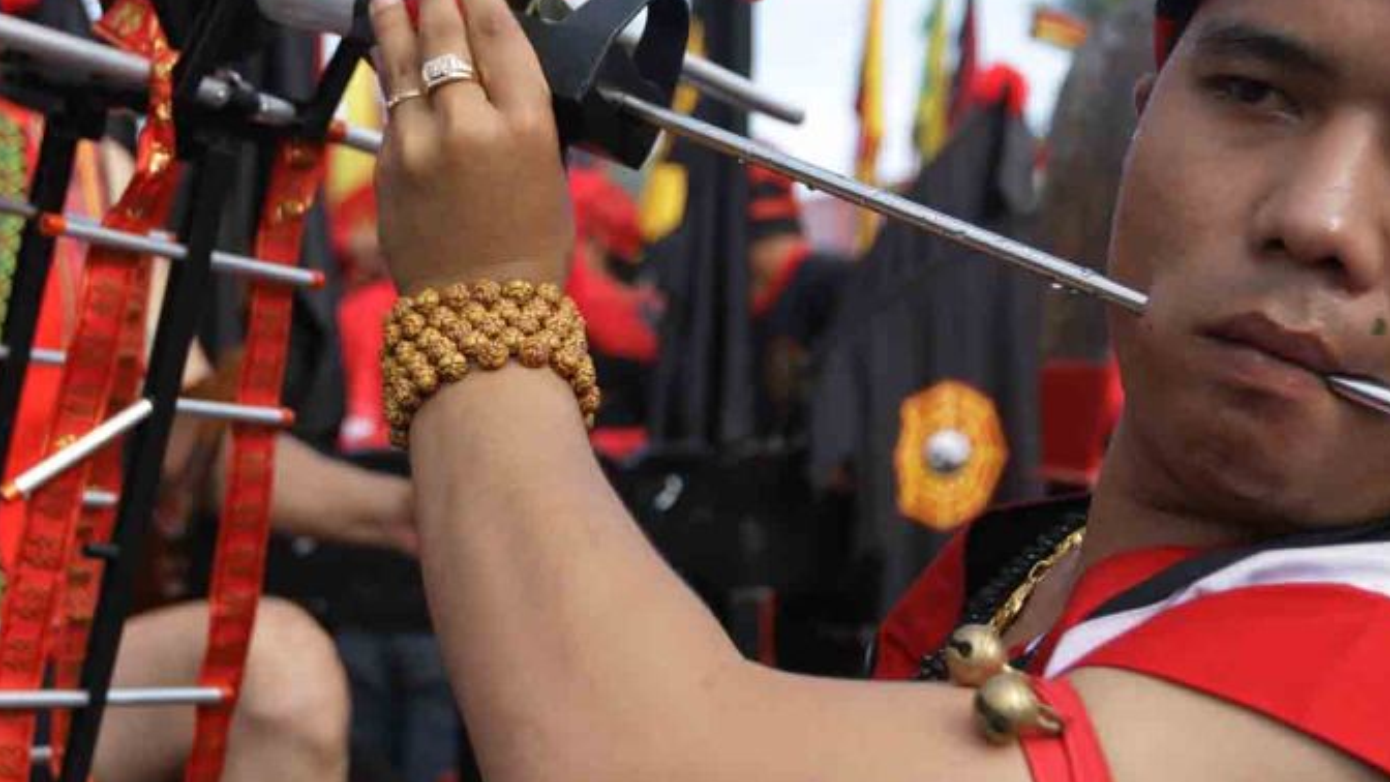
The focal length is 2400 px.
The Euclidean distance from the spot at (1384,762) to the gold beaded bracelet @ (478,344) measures 29.7 cm.
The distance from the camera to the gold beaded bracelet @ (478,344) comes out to 75.5 cm.
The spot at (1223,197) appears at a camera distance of 80.2 cm.
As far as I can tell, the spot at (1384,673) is 69.9 cm from the camera.
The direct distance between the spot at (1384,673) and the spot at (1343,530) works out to 9.5 cm.
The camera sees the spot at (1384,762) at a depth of 68.0 cm.
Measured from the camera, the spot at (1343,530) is 78.6 cm away.
